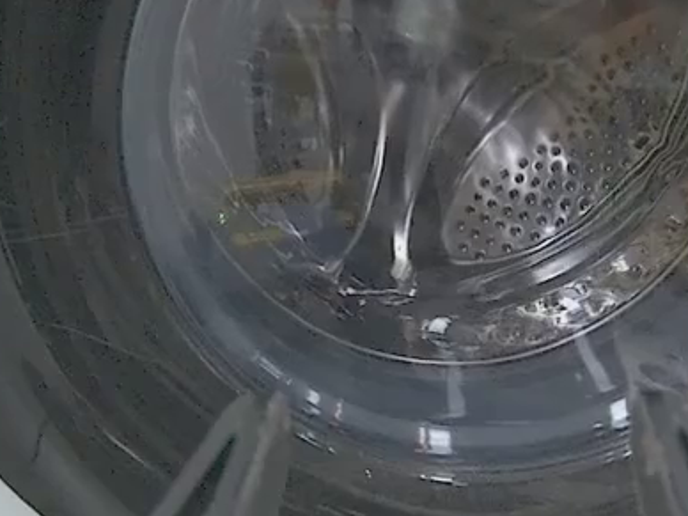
<question>Point (472, 13) or point (449, 428): which one is nearer the camera?
Options: point (449, 428) | point (472, 13)</question>
<answer>point (472, 13)</answer>
<question>Please verify whether the lens is less than 0.62 m from point (653, 275).
Options: No | Yes</question>
<answer>Yes</answer>
<question>What's the distance to point (316, 162) from the camera position?
Options: 0.237 m | 0.399 m | 0.672 m | 1.133 m</question>
<answer>0.399 m</answer>
